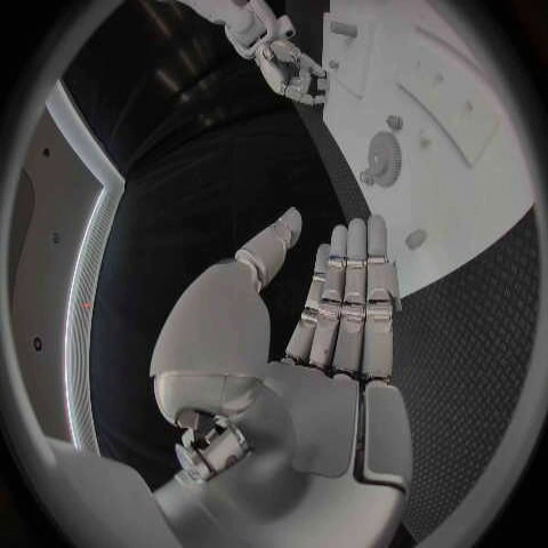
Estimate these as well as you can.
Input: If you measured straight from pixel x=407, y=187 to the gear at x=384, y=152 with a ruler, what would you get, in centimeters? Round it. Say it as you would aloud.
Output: five centimetres
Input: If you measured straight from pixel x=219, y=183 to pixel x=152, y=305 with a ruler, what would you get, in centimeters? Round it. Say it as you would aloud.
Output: seventy-one centimetres
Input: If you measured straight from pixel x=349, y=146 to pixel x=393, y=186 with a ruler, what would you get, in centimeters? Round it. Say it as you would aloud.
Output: fourteen centimetres
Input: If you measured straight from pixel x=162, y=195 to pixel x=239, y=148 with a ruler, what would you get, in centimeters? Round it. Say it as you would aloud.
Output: sixty-six centimetres
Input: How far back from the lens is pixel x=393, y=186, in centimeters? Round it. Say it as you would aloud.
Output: sixteen centimetres
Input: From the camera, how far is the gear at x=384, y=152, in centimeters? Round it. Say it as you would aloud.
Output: fifteen centimetres
